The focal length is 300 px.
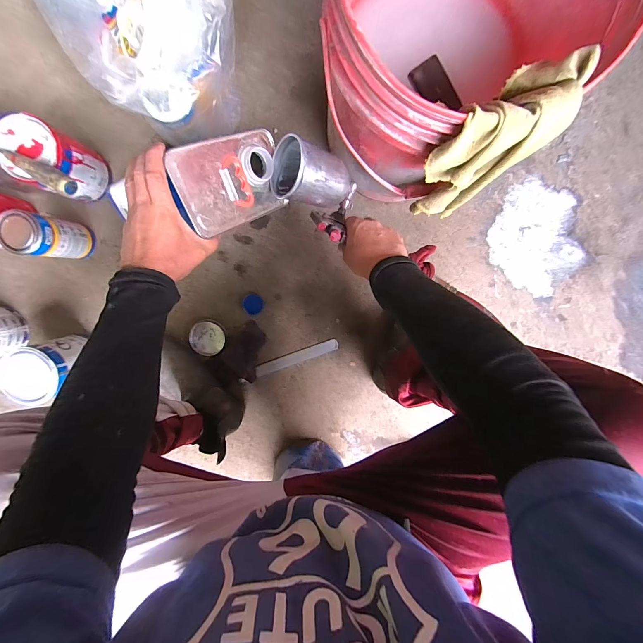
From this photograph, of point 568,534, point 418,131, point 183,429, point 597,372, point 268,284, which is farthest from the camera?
point 268,284

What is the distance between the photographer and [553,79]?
0.959 ft

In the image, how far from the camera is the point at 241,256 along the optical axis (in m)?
0.64

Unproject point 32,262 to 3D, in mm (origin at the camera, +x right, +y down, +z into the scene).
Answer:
(-624, -127, 642)

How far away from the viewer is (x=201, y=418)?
526mm

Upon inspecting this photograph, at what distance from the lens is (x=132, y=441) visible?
28.0 cm

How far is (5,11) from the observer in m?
0.57

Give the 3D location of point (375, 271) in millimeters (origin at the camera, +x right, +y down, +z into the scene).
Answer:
(66, -61, 363)

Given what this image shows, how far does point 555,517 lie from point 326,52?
46.5 centimetres

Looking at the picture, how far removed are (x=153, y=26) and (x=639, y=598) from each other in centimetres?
73.7

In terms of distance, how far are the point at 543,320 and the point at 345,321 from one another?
0.47 metres

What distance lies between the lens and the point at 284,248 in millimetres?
634

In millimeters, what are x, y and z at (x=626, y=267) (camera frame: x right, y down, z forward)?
(715, -126, 697)

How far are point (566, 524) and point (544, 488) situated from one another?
2.0 cm

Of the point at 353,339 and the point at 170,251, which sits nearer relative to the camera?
the point at 170,251

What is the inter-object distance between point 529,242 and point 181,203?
70.8cm

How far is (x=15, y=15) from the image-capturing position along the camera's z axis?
57.4 centimetres

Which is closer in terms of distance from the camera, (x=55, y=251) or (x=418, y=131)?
(x=418, y=131)

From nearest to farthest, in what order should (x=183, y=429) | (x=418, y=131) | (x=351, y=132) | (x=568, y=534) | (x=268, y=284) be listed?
(x=568, y=534), (x=418, y=131), (x=351, y=132), (x=183, y=429), (x=268, y=284)

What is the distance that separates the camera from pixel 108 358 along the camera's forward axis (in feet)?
0.95

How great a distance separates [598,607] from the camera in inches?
5.28

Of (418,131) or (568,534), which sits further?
(418,131)

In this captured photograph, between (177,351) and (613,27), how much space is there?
2.576ft
